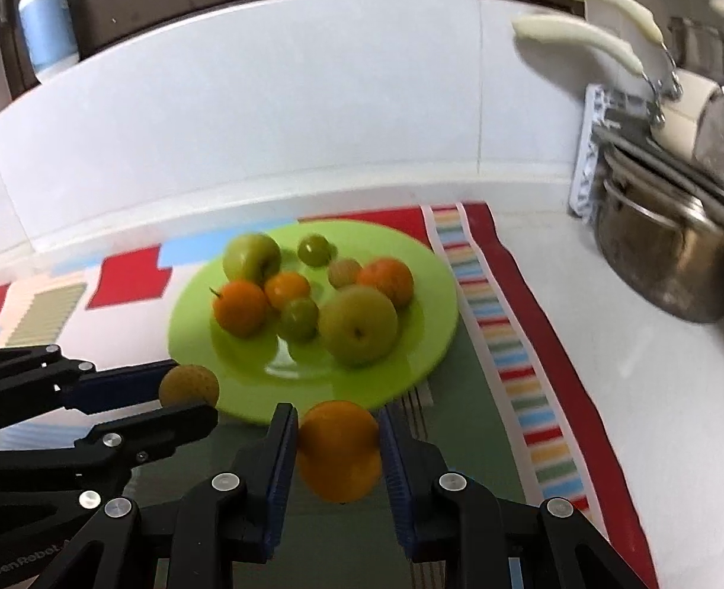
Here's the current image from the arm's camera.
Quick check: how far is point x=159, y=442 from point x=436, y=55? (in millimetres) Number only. 372
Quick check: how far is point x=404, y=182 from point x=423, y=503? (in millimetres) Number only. 339
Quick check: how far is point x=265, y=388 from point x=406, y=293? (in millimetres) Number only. 116
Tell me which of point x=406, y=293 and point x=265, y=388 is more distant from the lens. point x=406, y=293
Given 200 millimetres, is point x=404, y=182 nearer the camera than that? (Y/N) N
